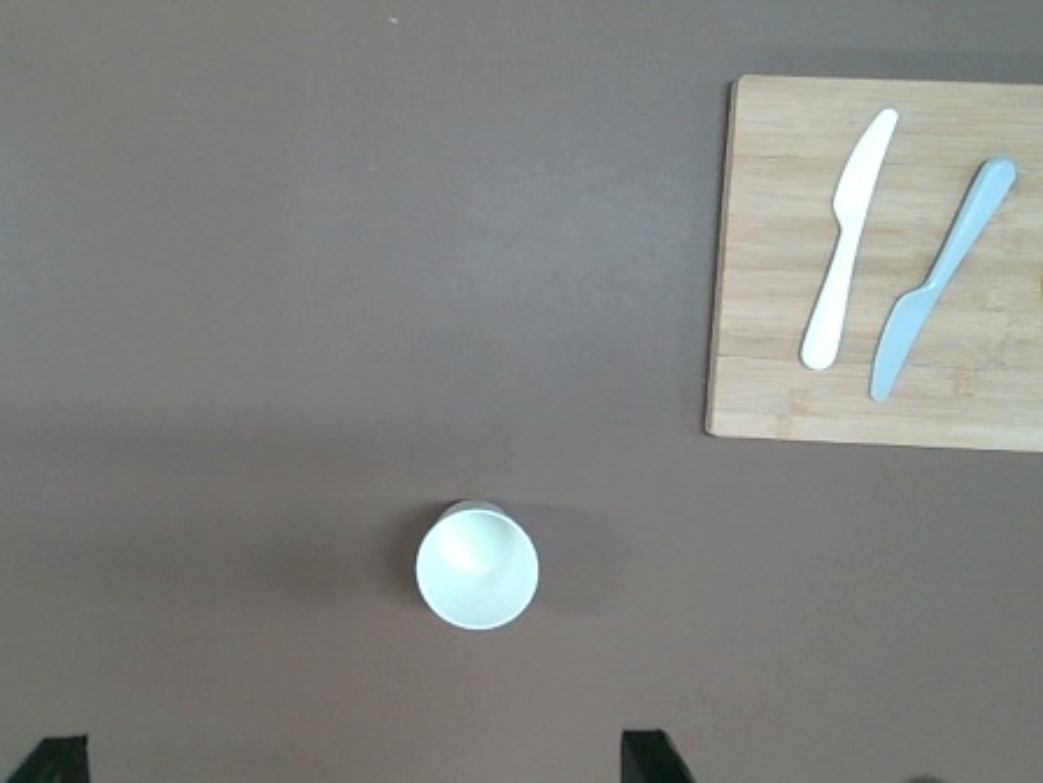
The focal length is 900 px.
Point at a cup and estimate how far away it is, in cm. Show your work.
Pixel: (480, 560)
Opposite edges: (434, 526), (519, 612)
Span in the image = √((519 − 434)² + (612 − 526)²) = 121 px
True span ≈ 7.5 cm
Depth = focal length × true span ÷ span in the image = 900 × 7.5 ÷ 121 = 55.8 cm
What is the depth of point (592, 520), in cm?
63.3
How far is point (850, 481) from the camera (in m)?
0.62
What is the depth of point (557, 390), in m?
0.62
